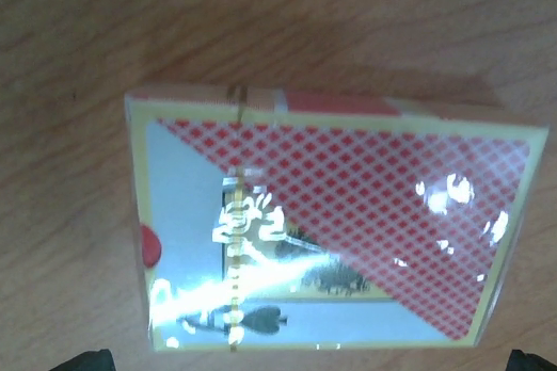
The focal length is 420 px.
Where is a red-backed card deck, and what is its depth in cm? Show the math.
Location: (312, 222)
Opposite edges: (140, 218), (521, 218)
Size in the image = 521 - 140 = 381 px
Real size: about 9.0 cm
Distance from the camera = focal length * real size / size in the image = 420 * 9.0 / 381 = 9.9 cm
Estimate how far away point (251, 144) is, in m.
0.086
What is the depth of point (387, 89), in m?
0.104
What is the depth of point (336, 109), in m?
0.089
